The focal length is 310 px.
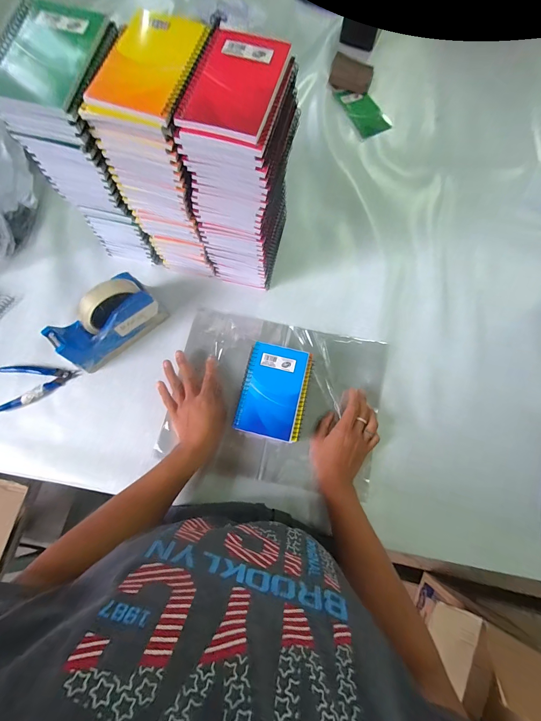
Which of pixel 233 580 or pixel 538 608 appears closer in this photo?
pixel 233 580

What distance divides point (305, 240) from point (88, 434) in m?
0.490

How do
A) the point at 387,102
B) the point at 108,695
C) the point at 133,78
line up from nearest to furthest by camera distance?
1. the point at 108,695
2. the point at 133,78
3. the point at 387,102

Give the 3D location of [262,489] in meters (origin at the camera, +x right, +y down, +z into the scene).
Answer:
(-0.012, 0.192, 0.462)

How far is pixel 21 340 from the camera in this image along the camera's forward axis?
51.8 centimetres

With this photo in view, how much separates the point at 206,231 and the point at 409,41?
737 millimetres

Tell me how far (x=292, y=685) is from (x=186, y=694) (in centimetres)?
6.0

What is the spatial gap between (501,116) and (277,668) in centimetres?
94.6

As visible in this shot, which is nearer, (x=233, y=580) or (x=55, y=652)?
(x=55, y=652)

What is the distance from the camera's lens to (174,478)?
408 millimetres

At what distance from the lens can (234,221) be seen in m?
0.396

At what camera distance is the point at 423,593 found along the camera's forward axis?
93.1cm

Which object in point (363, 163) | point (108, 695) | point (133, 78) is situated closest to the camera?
point (108, 695)

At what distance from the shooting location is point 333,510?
0.411m

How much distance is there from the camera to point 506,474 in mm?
472

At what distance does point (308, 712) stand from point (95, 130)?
492mm

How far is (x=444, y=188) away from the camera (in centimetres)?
62.9

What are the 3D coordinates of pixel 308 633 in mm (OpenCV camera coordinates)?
(26, 188, 214)

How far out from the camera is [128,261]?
0.566 m

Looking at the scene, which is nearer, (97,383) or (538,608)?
(97,383)

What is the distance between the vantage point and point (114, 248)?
548 millimetres

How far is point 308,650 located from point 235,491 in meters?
0.263

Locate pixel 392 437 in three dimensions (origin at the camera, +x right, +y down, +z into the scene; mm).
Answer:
(191, 121, 489)
